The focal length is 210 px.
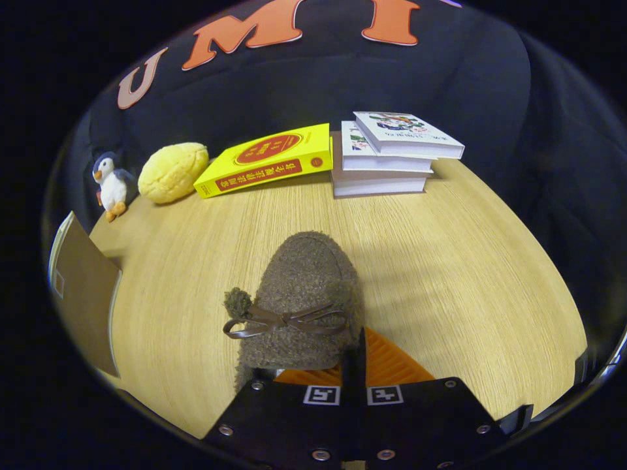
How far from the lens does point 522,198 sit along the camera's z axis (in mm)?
514

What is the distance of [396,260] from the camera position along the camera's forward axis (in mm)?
226

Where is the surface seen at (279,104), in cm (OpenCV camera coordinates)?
(-11.3, -40.5, 47.7)

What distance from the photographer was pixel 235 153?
409mm

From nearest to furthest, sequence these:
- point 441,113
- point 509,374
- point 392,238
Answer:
point 509,374
point 392,238
point 441,113

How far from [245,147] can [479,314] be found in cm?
51.5

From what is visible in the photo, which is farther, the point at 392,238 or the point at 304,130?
the point at 304,130

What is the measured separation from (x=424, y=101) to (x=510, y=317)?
0.64 metres

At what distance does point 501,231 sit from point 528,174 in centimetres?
58.7

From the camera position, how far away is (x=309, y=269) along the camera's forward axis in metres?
0.14

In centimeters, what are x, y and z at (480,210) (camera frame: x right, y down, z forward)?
(26.0, -4.9, 26.3)

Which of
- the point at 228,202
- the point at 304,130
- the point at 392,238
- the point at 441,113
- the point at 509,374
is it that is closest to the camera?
the point at 509,374

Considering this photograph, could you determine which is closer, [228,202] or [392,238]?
[392,238]

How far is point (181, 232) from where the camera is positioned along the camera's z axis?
31.4 cm

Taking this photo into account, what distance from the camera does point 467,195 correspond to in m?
0.29

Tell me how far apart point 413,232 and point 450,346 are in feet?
0.55

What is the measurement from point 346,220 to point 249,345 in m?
0.22

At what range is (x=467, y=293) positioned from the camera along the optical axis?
175 millimetres

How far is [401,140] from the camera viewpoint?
0.886 ft

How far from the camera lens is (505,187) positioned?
599 millimetres

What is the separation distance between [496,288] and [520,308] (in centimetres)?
4.4

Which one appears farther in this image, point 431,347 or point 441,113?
point 441,113

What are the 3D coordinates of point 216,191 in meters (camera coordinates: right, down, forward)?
(-0.184, -0.092, 0.365)
